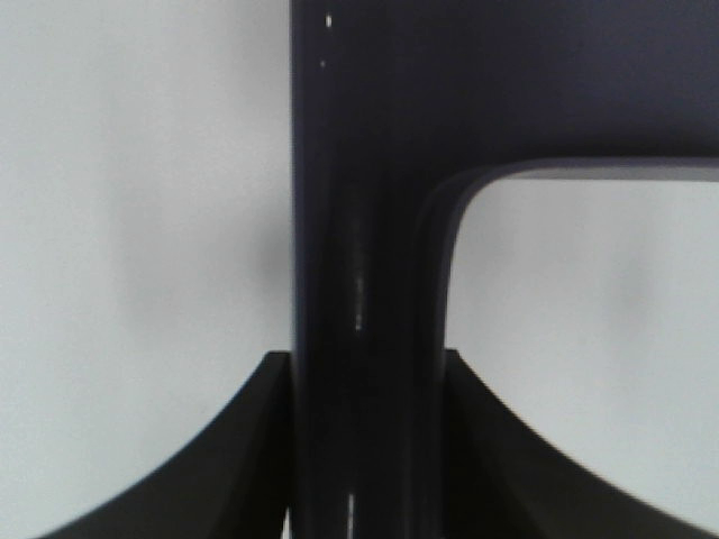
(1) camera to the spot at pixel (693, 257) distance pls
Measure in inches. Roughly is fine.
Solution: 7 in
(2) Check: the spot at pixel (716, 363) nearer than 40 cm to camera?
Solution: yep
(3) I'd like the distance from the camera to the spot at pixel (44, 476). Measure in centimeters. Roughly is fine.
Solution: 19 cm
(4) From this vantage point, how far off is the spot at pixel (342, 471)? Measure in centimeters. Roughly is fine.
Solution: 12 cm
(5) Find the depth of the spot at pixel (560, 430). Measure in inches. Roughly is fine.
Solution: 8 in
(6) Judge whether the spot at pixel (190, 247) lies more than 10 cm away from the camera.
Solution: yep
